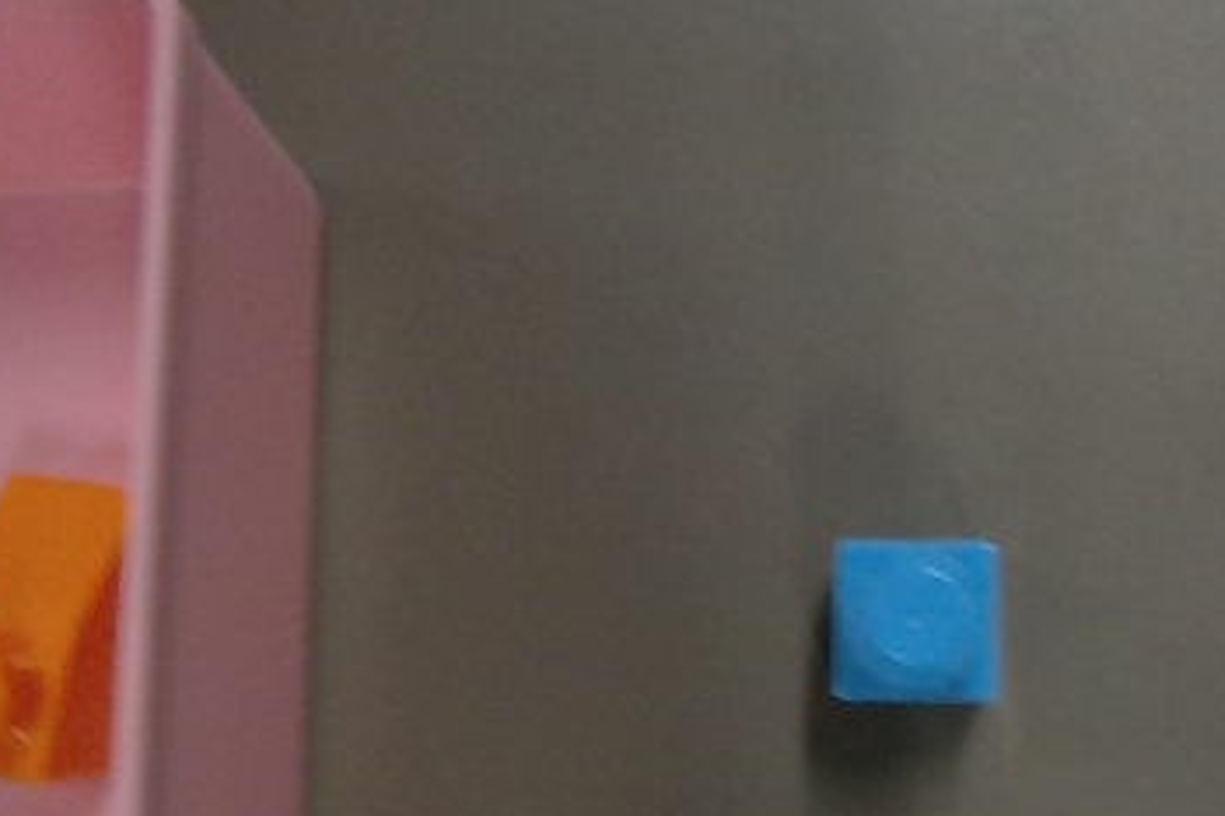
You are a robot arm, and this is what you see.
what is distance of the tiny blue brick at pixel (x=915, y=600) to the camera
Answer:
12 in
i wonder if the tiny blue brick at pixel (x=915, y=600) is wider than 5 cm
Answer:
no
